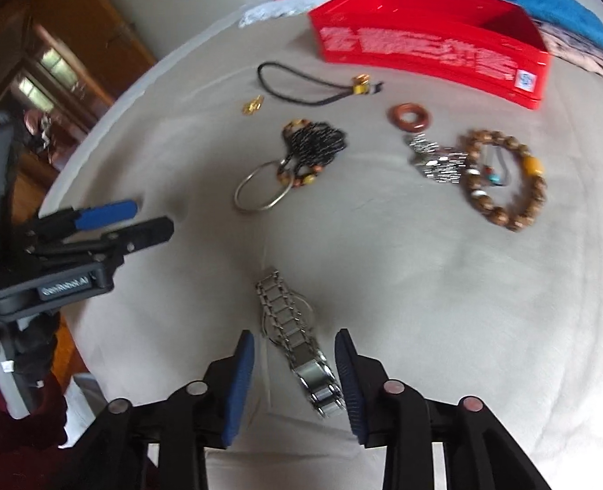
Operator: If I'm looking through this camera, how far away is the surface at <91, 213>?
Robot: 17.7 centimeters
Operator: I'd like to know which is nearer the camera: the surface at <344, 56> or the surface at <295, 220>.
Robot: the surface at <295, 220>
Operator: How far from the camera would you say the surface at <236, 180> is?
Robot: 21.0 centimeters
Operator: Which is closest to the camera between the surface at <113, 94> and the surface at <326, 217>?
Robot: the surface at <326, 217>
Operator: Distance of the surface at <233, 281> from the lens?
Robot: 17.0 centimeters
